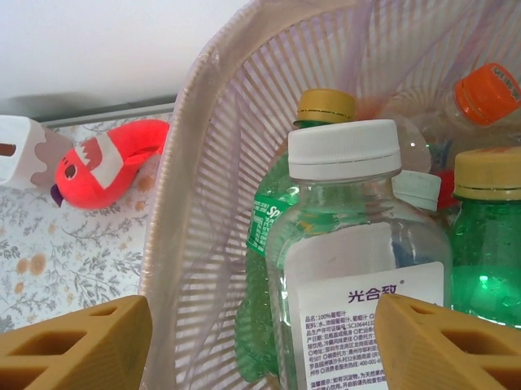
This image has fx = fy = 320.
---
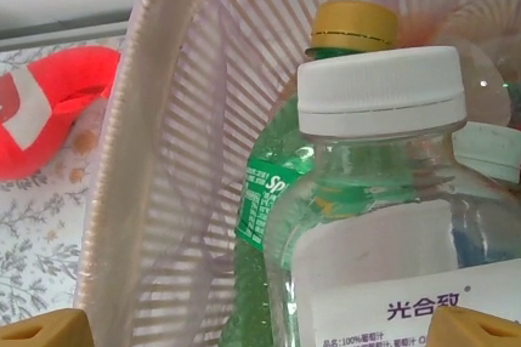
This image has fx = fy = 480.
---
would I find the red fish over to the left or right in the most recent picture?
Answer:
Left.
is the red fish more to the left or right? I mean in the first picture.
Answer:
Left.
